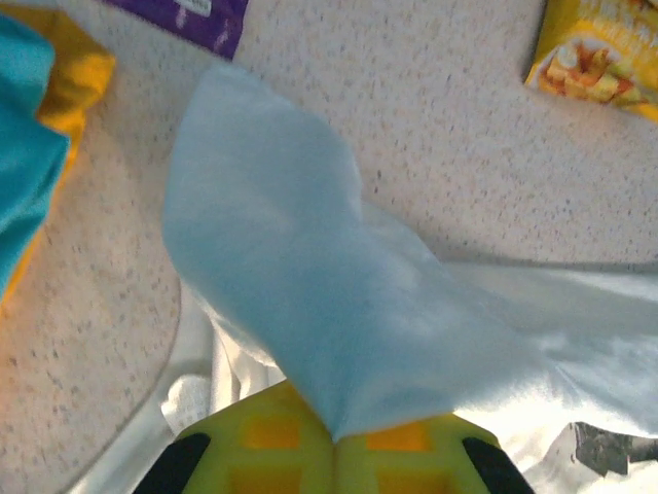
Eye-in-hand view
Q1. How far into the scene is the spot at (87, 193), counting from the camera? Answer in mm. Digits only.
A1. 209

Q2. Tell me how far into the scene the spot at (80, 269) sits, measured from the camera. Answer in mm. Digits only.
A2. 203

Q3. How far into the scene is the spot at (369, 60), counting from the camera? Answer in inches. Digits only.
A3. 11.0

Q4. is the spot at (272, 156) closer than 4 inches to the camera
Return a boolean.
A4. false

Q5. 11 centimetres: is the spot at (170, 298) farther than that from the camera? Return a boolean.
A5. true

